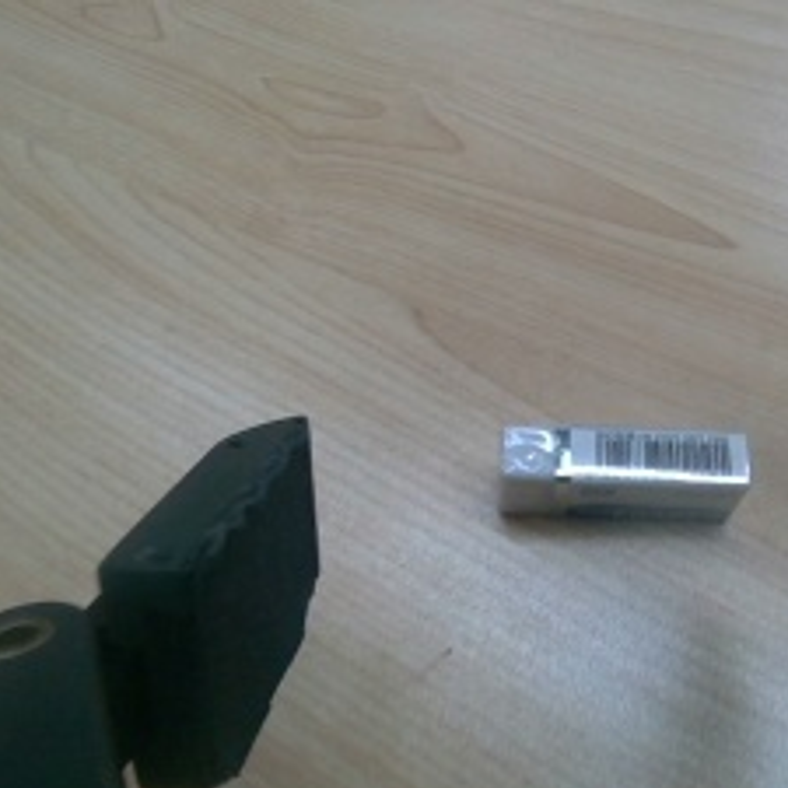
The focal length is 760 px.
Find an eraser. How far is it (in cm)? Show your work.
Position in the image: (621, 471)
Opposite edges: (503, 470), (751, 478)
Size in pixels = √((751 - 503)² + (478 - 470)²) = 248 px
True size ≈ 4.3 cm
Depth = focal length × true size / size in pixels = 760 × 4.3 / 248 = 13.2 cm
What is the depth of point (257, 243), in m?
0.18
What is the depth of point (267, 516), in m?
0.08
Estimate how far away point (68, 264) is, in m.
0.18
